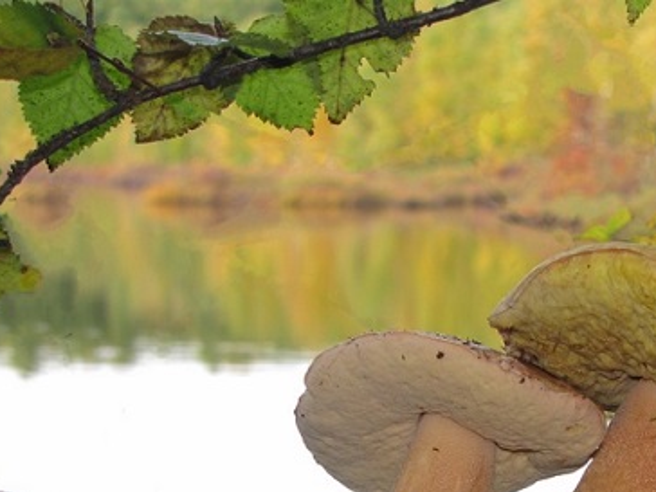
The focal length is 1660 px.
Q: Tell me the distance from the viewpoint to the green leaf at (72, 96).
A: About 538 mm.
